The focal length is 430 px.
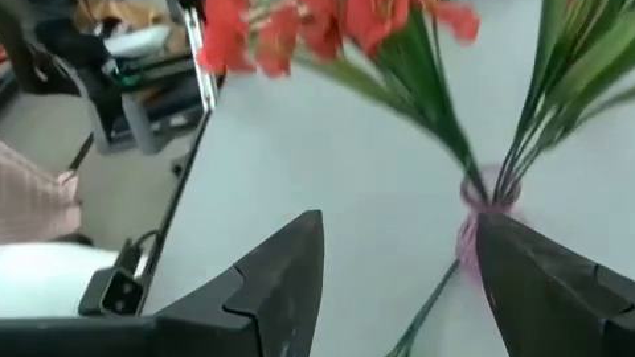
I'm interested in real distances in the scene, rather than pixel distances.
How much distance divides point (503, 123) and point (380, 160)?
0.446ft

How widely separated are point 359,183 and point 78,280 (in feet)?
1.743

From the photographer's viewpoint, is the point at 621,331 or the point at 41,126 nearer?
the point at 621,331

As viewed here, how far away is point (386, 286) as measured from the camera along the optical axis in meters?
0.367

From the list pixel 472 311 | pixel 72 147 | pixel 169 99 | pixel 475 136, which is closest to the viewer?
pixel 472 311

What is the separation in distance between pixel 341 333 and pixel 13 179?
2.125 m

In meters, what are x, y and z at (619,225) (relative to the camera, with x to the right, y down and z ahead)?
(0.243, 0.038, 0.319)

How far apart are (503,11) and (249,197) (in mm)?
417

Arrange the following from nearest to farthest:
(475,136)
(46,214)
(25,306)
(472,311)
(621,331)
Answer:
1. (621,331)
2. (472,311)
3. (475,136)
4. (25,306)
5. (46,214)

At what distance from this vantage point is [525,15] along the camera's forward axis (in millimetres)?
527

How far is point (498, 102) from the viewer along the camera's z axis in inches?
17.72

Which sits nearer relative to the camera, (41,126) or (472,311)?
(472,311)

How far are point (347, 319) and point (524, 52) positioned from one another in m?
0.371

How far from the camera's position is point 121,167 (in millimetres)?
2317

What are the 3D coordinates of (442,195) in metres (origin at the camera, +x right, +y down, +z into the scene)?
(0.121, 0.016, 0.403)

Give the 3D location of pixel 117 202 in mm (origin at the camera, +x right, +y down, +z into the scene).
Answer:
(-937, 112, 2118)

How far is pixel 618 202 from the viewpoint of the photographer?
330 millimetres

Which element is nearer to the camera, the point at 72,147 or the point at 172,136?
the point at 172,136

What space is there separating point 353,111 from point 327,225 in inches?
6.59

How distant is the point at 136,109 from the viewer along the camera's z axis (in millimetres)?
1326

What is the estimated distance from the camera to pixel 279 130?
56.4cm

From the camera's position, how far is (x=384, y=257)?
386 millimetres

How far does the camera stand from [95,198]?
7.253ft
